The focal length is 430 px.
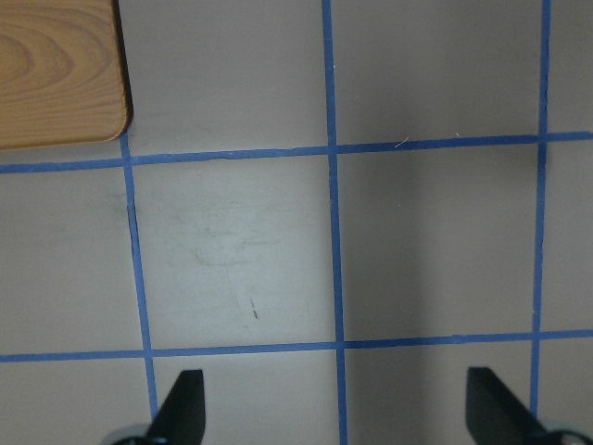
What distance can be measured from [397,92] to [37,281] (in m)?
0.487

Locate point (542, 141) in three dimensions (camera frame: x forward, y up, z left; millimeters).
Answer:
(490, 92, -277)

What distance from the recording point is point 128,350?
0.536 meters

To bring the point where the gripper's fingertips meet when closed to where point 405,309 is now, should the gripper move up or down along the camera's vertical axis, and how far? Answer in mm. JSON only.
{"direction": "down", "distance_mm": 48}

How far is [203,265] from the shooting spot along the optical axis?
1.699 feet

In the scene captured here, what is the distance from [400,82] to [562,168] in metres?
0.213

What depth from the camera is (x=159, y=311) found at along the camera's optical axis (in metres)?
0.527

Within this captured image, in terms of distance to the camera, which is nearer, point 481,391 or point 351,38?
point 481,391

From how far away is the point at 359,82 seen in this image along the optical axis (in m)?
0.483

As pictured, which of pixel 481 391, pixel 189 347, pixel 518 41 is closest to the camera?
pixel 481 391

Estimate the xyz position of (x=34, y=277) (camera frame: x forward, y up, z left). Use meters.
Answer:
(0.524, -0.069, 0.326)

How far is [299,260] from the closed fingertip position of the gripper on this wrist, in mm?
355

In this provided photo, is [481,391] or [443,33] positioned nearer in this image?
[481,391]

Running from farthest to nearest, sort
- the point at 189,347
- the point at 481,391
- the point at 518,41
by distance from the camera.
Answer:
the point at 189,347 > the point at 518,41 > the point at 481,391

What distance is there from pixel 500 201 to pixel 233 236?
318 millimetres

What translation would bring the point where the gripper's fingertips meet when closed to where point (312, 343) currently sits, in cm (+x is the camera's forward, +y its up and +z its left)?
(37.0, -9.2, -0.3)

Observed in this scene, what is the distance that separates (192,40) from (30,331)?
0.408 meters

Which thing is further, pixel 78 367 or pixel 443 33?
pixel 78 367

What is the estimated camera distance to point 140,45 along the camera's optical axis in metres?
0.482

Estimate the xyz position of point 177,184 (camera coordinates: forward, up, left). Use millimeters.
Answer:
(504, 43, 145)

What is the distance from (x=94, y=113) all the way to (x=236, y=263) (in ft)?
0.780

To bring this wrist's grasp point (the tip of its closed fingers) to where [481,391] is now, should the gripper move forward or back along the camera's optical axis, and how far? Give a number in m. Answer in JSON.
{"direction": "back", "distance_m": 0.027}

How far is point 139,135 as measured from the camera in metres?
0.497

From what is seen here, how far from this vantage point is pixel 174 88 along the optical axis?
48.8 centimetres

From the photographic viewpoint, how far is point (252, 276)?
51.9 cm

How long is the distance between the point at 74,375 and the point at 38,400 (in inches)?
2.44

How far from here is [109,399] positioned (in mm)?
547
